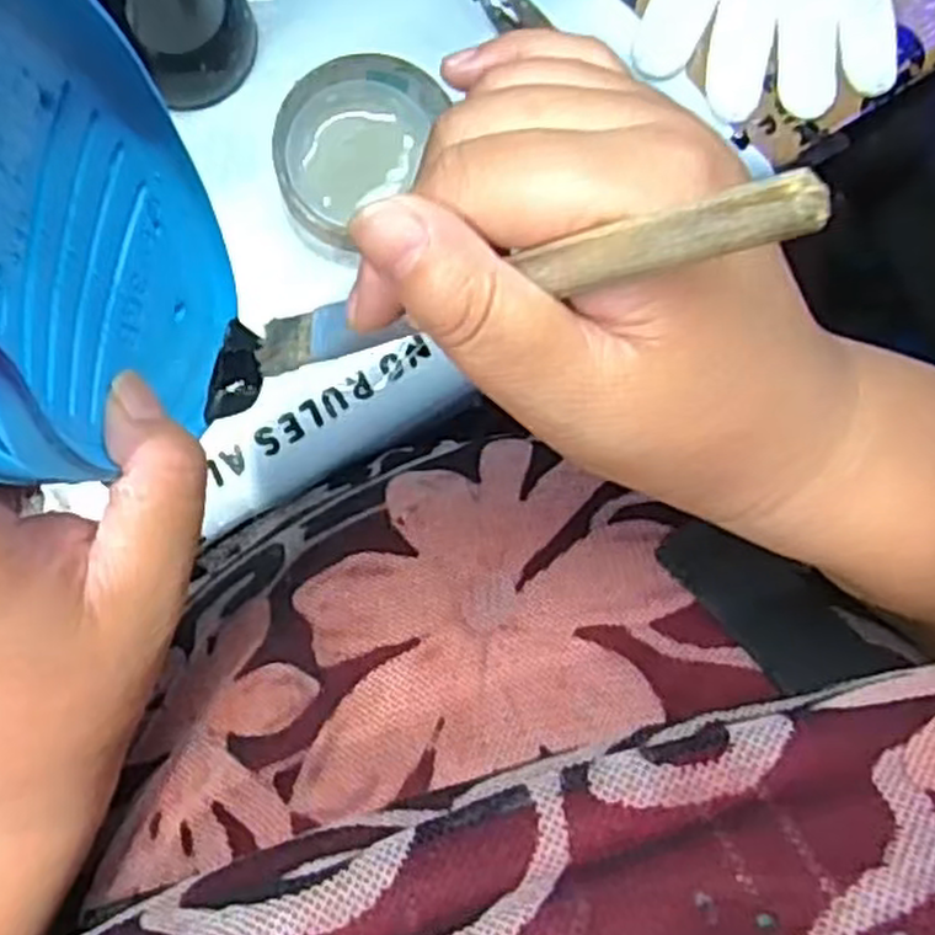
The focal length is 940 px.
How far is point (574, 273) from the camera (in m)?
0.201
